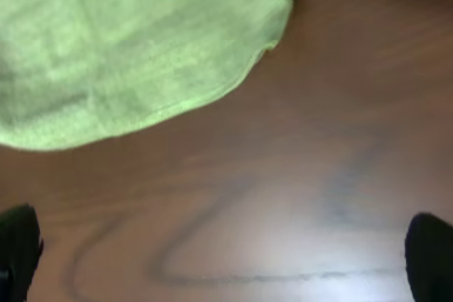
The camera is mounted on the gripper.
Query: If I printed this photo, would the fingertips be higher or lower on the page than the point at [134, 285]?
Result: Higher
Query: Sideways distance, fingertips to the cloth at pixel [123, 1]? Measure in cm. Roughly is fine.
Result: Left by 7 cm
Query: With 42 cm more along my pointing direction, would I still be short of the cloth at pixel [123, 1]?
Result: No
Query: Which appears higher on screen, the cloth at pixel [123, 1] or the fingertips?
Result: The cloth at pixel [123, 1]
